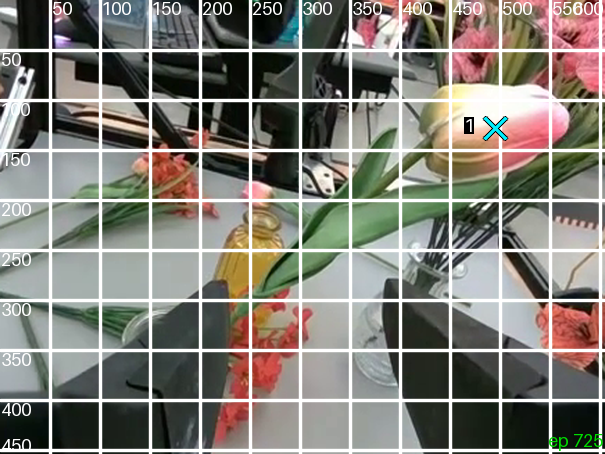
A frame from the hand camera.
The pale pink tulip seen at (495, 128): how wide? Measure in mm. 30 mm
